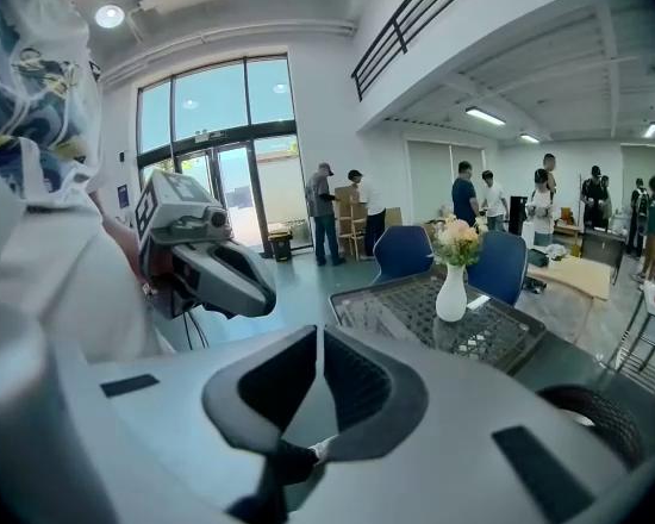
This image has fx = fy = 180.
the point at <198, 229> depth from viewpoint (m) ... 0.16
vase position in the image ... <453, 294>
